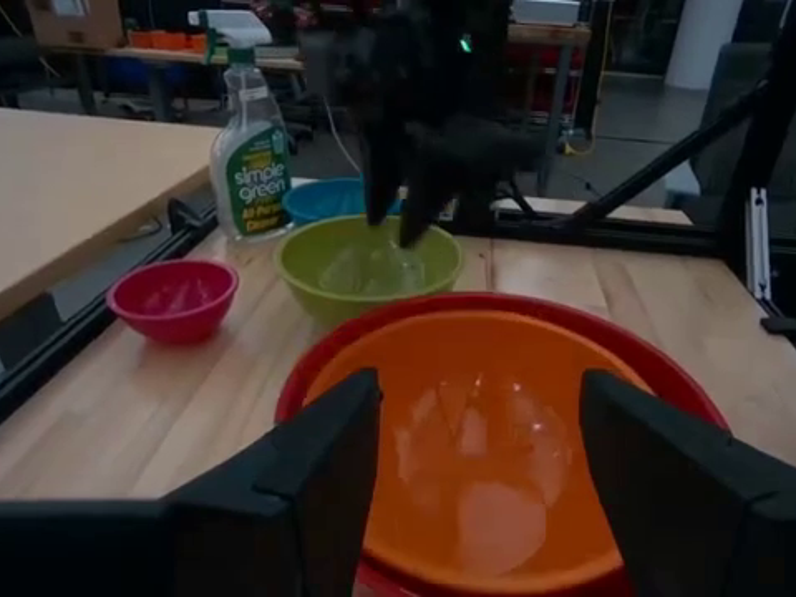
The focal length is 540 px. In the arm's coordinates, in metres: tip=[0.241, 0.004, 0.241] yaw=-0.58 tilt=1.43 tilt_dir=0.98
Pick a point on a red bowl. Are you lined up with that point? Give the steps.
Red bowl: pixel (324, 359)
Where the gripper would land if lowered vertically: below the picture
Offset right in the picture ≈ -0.080 m
Offset up in the picture ≈ 0.196 m
Picture right, in the arm's axes = (cos(yaw), sin(yaw)) = (cos(-0.58), sin(-0.58)) = (0.836, -0.548)
Picture up, in the arm's axes = (-sin(yaw), cos(yaw)) = (0.548, 0.836)
Move = offset right · picture right + offset up · picture up = -0.080 · (0.836, -0.548) + 0.196 · (0.548, 0.836) = (0.041, 0.208) m
Goal = tip + move = (0.241, 0.004) + (0.041, 0.208) = (0.282, 0.212) m
Distance to move = √(0.041² + 0.208²) = 0.212 m
Lined up (within 0.02 m)? 0.212 ≥ 0.02, so no
